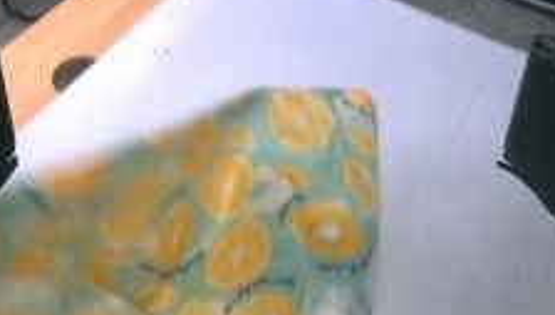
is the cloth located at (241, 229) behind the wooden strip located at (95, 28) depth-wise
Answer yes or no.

no

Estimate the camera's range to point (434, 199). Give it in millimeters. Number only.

427

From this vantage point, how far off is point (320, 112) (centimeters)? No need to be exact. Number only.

41

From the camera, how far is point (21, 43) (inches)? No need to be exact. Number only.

19

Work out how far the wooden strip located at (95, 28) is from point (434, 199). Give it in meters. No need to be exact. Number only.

0.35

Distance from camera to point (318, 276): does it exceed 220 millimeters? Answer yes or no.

yes

